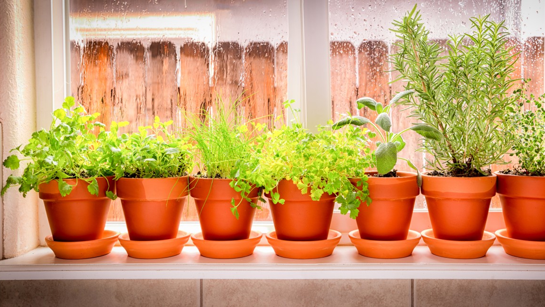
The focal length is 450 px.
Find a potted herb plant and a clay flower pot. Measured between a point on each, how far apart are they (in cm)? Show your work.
Potted herb plant: pixel (458, 117), depth ≈ 62.7 cm
Clay flower pot: pixel (535, 205), depth ≈ 62.5 cm
Offset across the image ≈ 16.0 cm
Depth offset = 62.7 - 62.5 = 0.2 cm
Straight-line distance = sqrt(offset across the image^2 + depth offset^2) = sqrt(16.0^2 + 0.2^2) = 16.0 cm
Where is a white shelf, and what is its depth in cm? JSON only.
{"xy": [319, 266], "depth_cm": 60.6}
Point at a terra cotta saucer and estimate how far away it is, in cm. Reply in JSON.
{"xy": [534, 246], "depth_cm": 62.3}
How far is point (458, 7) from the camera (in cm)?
74.4
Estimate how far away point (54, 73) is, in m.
0.736
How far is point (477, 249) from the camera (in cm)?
62.7
